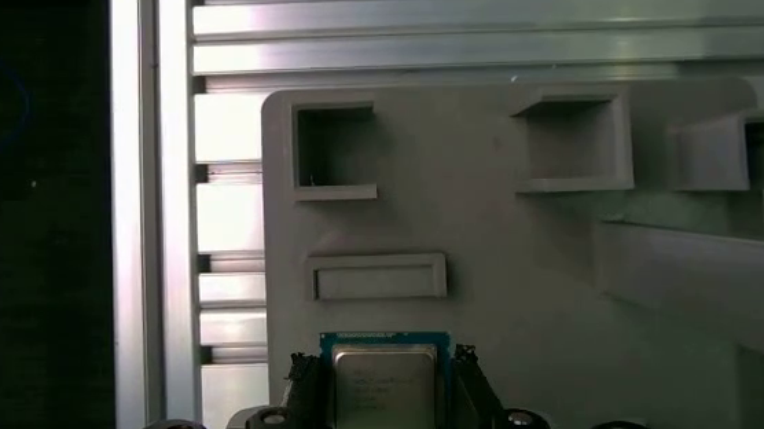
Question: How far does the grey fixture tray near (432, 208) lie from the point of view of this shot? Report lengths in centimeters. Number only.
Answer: 23.4

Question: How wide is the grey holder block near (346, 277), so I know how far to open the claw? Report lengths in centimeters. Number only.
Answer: 1.7

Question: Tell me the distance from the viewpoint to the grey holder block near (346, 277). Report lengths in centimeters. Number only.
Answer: 22.4

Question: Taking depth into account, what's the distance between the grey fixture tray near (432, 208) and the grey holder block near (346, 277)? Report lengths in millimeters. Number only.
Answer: 47

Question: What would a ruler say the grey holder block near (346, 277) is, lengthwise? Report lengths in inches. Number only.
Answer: 2.2

